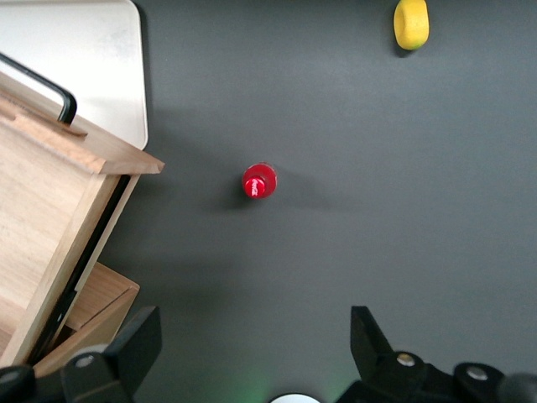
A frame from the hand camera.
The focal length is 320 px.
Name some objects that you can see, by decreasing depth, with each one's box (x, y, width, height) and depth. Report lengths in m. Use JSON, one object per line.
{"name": "white tray", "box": [0, 0, 148, 149], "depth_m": 0.579}
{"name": "yellow object", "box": [394, 0, 36, 50], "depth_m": 0.503}
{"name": "red bottle", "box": [242, 162, 35, 37], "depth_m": 0.416}
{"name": "wooden box with drawer", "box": [0, 75, 164, 292], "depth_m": 0.323}

